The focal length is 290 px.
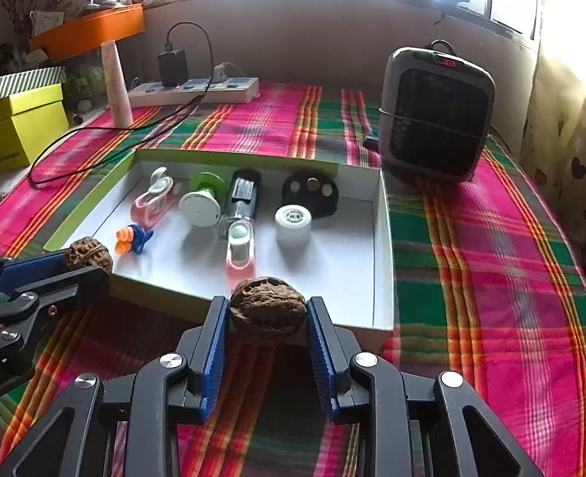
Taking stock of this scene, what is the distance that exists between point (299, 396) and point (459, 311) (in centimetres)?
12.7

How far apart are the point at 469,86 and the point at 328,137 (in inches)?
7.31

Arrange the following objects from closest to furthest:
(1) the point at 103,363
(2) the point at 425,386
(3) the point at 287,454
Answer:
(2) the point at 425,386 < (3) the point at 287,454 < (1) the point at 103,363

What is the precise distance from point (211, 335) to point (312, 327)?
0.04 metres

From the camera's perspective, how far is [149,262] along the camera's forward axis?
20.1 cm

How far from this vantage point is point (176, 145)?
1.070ft

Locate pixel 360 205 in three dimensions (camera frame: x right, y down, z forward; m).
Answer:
(0.060, -0.029, 0.251)

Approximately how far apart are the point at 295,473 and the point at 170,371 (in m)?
0.10

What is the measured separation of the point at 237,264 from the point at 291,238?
4.8 centimetres

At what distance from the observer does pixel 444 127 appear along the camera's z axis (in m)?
0.24

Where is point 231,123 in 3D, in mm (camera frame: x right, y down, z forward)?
(-81, -155, 363)

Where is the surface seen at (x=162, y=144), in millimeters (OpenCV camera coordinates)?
(-165, -121, 328)

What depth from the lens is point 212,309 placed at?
0.10 m

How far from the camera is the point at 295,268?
0.20m

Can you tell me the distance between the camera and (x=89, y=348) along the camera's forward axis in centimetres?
14.9

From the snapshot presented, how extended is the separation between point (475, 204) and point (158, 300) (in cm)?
30.7

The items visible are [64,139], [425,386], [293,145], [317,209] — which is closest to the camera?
[425,386]

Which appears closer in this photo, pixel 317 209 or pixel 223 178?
pixel 317 209

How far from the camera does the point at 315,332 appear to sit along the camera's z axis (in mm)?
98

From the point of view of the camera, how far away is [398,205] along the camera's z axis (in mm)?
259

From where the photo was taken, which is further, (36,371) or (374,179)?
(374,179)

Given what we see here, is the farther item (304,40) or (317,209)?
(304,40)

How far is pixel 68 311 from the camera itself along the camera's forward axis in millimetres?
97
